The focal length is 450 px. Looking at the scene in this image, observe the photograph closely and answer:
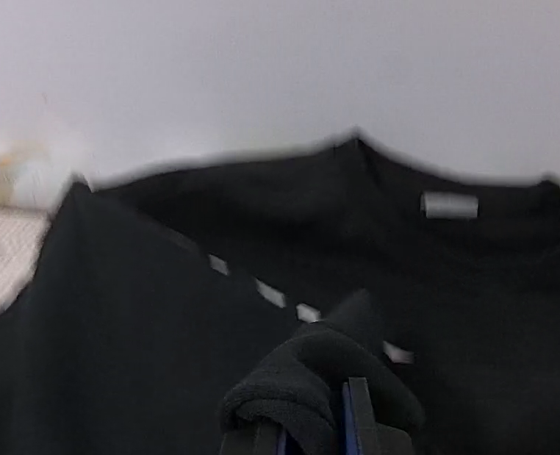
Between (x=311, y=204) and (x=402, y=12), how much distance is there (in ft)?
0.470

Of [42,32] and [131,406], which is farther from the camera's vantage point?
[42,32]

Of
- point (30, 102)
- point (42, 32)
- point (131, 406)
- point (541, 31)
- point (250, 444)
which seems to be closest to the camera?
point (250, 444)

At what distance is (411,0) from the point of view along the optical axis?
0.857ft

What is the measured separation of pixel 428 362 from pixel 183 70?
266 millimetres

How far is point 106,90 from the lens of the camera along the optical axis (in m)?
0.348

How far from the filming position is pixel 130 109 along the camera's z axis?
35.6cm

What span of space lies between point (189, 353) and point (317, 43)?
0.709 feet

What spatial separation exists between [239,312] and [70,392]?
109 mm

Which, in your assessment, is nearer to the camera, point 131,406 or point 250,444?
point 250,444

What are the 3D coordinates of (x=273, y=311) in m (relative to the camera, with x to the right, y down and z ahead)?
(-0.004, 0.050, 0.267)

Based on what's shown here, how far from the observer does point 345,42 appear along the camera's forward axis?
0.949ft

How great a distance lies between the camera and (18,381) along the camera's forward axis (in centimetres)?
20.5

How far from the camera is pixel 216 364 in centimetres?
23.4

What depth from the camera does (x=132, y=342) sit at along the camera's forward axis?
24.0 cm

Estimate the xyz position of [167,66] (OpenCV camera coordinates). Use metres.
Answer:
(-0.087, -0.125, 0.327)

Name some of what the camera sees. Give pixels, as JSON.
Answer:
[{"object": "sleeve cuff", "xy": [307, 364]}]

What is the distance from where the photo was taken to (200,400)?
21.6 centimetres
